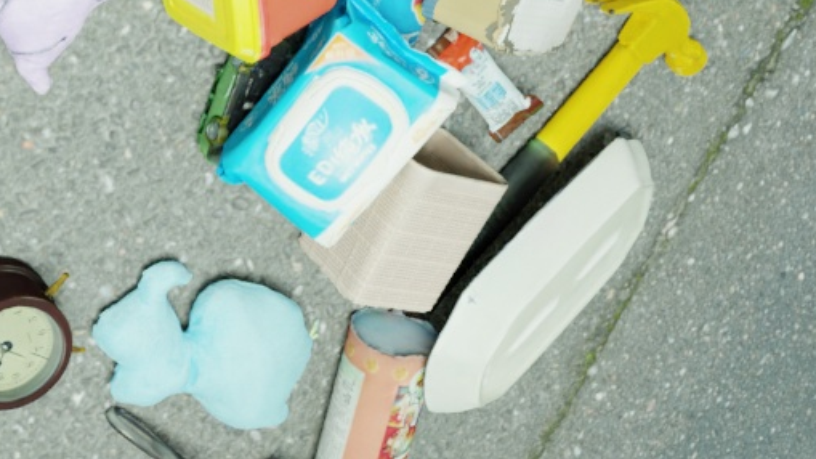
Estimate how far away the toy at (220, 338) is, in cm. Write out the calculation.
Endpoints: (93, 322), (307, 366)
Actual size ≈ 14.8 cm
Size in the image = sqrt((307 - 93)^2 + (366 - 322)^2) = 218 px
Focal length ≈ 1470 px
Distance from the camera = focal length * actual size / size in the image = 1470 * 14.8 / 218 = 99.8 cm
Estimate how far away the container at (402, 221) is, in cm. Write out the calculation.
Endpoints: (340, 294), (497, 172)
Actual size ≈ 13.6 cm
Size in the image = sqrt((497 - 340)^2 + (294 - 172)^2) = 199 px
Distance from the camera = focal length * actual size / size in the image = 1470 * 13.6 / 199 = 100.5 cm
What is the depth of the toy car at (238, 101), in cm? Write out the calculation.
Endpoints: (303, 32), (207, 159)
Actual size ≈ 10.0 cm
Size in the image = sqrt((303 - 207)^2 + (159 - 32)^2) = 159 px
Distance from the camera = focal length * actual size / size in the image = 1470 * 10.0 / 159 = 92.5 cm
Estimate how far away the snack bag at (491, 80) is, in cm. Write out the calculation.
Endpoints: (443, 33), (521, 125)
Actual size ≈ 8.5 cm
Size in the image = sqrt((521 - 443)^2 + (125 - 33)^2) = 121 px
Distance from the camera = focal length * actual size / size in the image = 1470 * 8.5 / 121 = 103.3 cm
